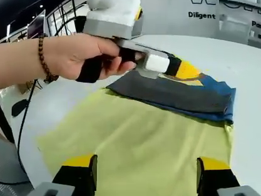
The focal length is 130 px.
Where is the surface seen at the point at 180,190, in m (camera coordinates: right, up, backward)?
(0.062, -0.123, -0.133)

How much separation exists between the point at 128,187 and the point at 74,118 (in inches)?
8.30

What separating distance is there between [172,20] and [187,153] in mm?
2710

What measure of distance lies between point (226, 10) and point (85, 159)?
2.768 meters

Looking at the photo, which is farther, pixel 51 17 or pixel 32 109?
pixel 51 17

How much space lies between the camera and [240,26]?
1.107 metres

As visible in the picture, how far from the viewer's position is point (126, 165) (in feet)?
0.607

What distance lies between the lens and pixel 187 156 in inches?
6.79

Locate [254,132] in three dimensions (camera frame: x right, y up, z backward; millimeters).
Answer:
(231, -68, -160)

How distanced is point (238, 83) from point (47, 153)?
0.528 m

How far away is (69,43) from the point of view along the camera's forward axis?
146 millimetres

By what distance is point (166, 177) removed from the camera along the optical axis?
0.155 metres

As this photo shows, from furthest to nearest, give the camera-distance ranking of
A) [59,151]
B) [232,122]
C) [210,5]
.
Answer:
[210,5] > [59,151] > [232,122]

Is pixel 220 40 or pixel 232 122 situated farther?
pixel 220 40

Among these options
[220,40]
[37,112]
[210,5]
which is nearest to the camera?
[37,112]

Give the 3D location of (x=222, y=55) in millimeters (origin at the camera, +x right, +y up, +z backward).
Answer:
(418, 195, -474)

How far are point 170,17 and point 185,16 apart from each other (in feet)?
0.971

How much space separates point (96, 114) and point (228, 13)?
105.92 inches

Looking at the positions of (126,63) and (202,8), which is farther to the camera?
(202,8)

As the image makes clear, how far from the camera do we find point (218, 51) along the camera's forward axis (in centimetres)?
53.7

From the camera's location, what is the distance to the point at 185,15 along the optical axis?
2.033 metres

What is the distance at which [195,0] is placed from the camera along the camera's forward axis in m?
1.754

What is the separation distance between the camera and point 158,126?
238 mm
